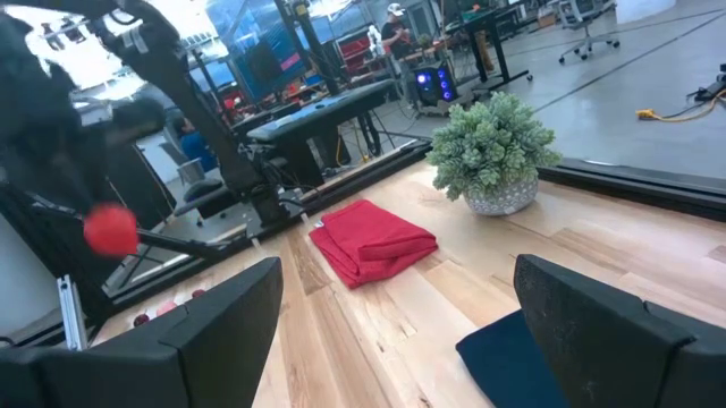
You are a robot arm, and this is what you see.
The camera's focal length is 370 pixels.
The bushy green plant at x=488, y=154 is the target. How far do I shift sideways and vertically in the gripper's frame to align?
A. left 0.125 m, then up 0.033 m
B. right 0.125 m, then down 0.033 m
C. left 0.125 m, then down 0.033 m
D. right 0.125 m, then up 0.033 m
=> B
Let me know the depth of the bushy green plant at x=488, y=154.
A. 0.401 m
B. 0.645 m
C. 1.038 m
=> A
